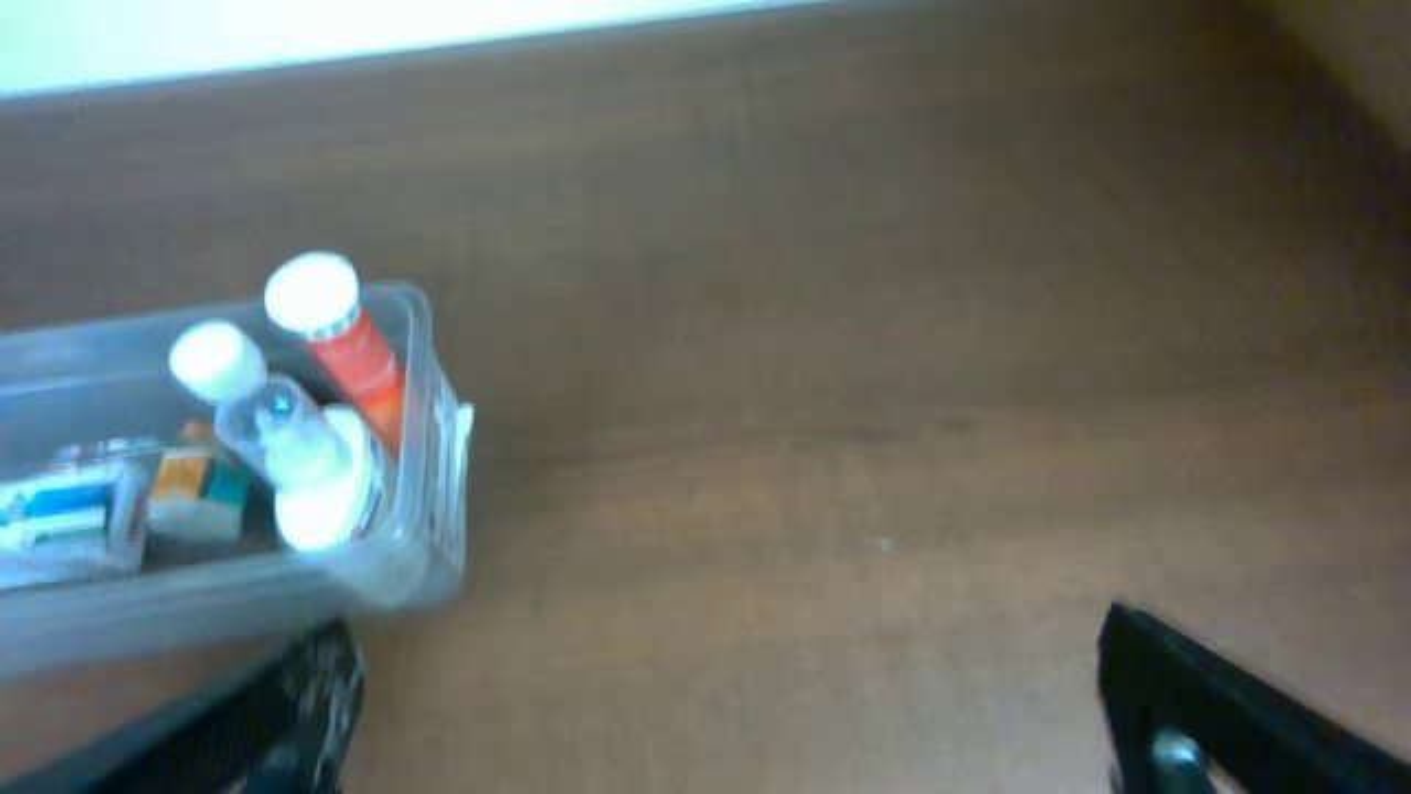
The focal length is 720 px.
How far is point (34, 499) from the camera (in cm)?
34.9
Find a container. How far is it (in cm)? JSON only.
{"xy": [91, 389], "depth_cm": 35.3}
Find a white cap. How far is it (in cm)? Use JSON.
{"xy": [217, 360], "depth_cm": 29.0}
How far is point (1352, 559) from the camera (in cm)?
35.1
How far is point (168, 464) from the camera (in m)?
0.353
